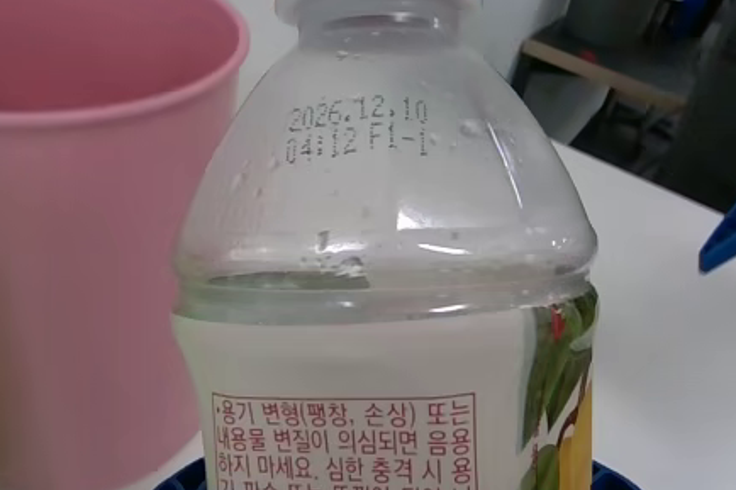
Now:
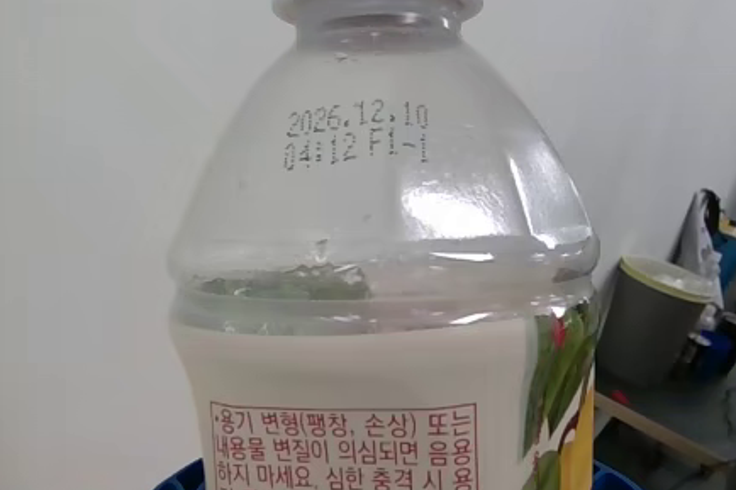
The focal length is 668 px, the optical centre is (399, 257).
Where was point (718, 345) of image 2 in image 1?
out of view
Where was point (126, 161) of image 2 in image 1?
out of view
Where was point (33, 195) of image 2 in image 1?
out of view
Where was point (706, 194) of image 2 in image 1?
out of view
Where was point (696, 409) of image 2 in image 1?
[665, 65]
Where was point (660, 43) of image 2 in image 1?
out of view
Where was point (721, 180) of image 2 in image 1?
out of view
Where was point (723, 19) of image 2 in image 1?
out of view
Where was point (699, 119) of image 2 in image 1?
out of view
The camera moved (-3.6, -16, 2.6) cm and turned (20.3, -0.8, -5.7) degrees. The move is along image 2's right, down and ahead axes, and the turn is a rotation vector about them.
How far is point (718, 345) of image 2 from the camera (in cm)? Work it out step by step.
Same point in image 1: out of view, so can't triangulate
Depth by eye: about 152.6 cm
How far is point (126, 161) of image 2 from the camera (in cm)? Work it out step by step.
Same point in image 1: out of view, so can't triangulate
Depth by eye: about 33.9 cm
